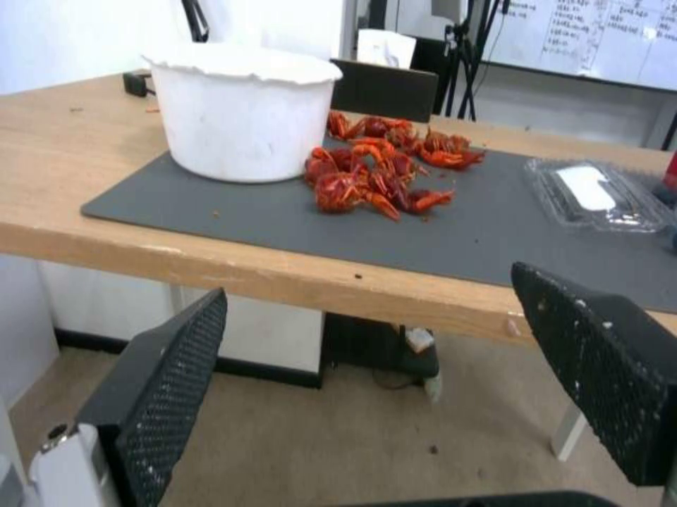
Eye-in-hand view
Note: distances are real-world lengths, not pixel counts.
Q1. How far is the spot at pixel (627,424) located from the spot at pixel (295,453)?
A1. 106 centimetres

Q2. The spot at pixel (639,348) is how far from the camera?
A2. 7 centimetres

Q3. From this vantage point, how far off is the spot at pixel (627,424)?
A3. 7 centimetres

Q4. i need the depth for the spot at pixel (370,299)
A4. 26 centimetres

Q5. Based on this photo, what's the distance between the spot at pixel (240,122) and the spot at pixel (366,365)?
A5. 101 centimetres

